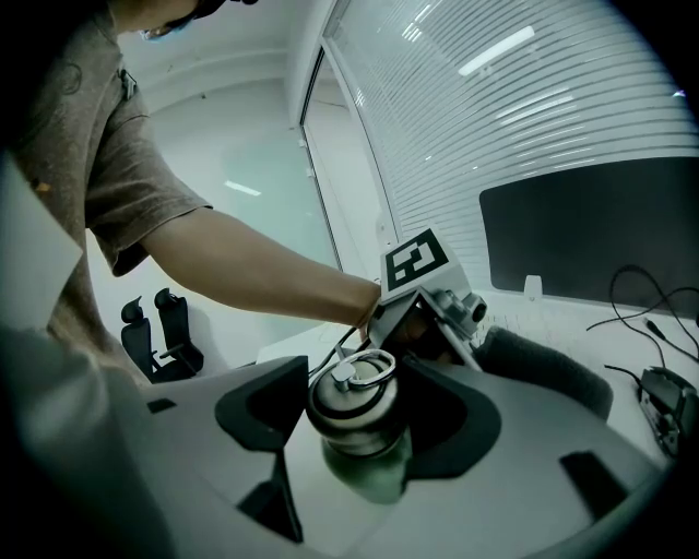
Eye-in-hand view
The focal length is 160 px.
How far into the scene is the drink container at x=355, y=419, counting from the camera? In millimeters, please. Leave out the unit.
58
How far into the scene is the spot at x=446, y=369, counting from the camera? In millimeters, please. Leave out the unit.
63
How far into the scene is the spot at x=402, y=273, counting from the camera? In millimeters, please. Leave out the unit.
139
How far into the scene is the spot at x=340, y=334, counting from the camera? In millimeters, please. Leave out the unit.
409
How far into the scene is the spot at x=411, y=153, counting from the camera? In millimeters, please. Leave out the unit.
462
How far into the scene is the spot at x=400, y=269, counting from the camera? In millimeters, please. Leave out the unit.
144
